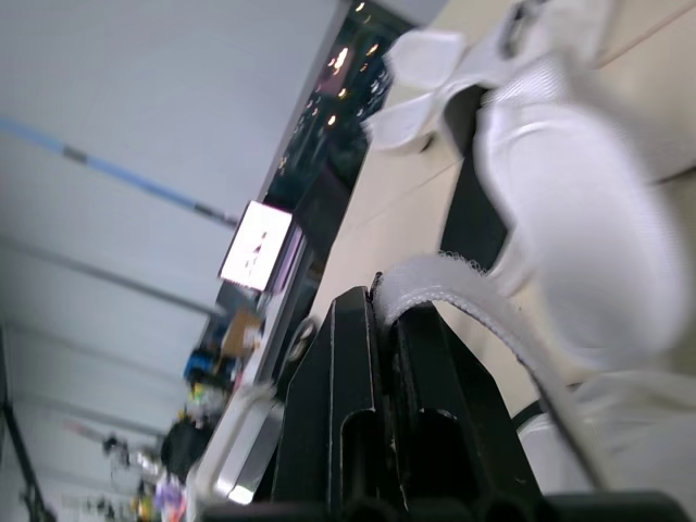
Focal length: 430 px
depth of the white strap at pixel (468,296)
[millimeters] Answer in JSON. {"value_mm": 74}
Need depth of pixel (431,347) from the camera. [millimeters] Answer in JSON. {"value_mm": 68}
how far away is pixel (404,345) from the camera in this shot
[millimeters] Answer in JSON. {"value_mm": 69}
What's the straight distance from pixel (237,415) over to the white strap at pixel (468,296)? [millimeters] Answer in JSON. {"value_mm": 125}
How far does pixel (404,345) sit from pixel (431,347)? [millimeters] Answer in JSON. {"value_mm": 4}
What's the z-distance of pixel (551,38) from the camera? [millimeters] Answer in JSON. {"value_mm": 245}
